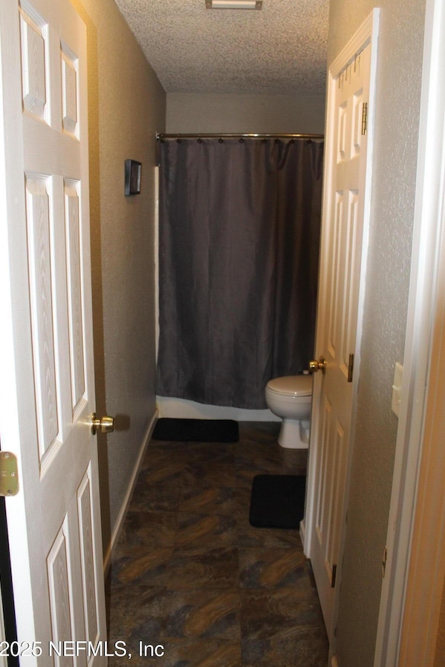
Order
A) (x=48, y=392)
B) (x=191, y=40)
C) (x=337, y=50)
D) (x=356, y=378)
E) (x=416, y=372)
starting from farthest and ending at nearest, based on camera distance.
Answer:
1. (x=191, y=40)
2. (x=337, y=50)
3. (x=356, y=378)
4. (x=48, y=392)
5. (x=416, y=372)

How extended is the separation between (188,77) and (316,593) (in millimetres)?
2904

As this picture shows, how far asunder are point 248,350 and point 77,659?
8.22 feet

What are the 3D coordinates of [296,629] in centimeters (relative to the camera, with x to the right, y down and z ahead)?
(27, 109, 206)

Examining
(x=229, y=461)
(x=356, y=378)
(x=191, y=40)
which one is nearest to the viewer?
(x=356, y=378)

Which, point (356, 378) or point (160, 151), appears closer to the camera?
point (356, 378)

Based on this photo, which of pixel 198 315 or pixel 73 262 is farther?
pixel 198 315

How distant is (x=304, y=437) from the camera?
12.0ft

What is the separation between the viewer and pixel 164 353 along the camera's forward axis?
3819 millimetres

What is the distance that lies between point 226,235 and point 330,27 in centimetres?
165

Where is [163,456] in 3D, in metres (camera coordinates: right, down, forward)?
(-0.36, 0.76, 3.44)

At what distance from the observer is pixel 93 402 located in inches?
62.3

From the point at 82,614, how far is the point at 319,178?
288cm

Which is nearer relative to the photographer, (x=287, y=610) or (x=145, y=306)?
(x=287, y=610)

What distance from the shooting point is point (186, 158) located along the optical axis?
11.8ft

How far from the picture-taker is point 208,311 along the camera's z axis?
3.73 m

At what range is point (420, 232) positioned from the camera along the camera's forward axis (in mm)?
942

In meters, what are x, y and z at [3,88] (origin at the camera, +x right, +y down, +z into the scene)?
(-0.34, -0.39, 0.87)

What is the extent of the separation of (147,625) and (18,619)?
1144mm

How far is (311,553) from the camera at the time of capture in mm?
2427

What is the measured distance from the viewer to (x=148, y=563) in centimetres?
241

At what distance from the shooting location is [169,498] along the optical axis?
2.95 meters

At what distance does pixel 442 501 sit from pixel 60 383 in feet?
2.69
